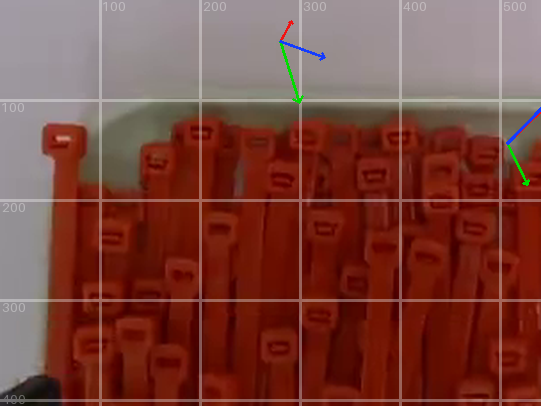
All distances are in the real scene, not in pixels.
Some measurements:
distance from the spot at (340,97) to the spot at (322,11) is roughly 2.7 centimeters
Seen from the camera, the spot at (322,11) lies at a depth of 19.3 centimeters.
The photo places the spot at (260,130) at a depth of 18.4 centimeters.
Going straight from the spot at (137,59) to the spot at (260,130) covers 4.3 centimeters.
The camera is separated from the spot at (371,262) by 17.2 centimeters.
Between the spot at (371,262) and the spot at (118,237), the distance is 6.4 centimeters.
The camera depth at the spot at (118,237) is 18.5 centimeters.
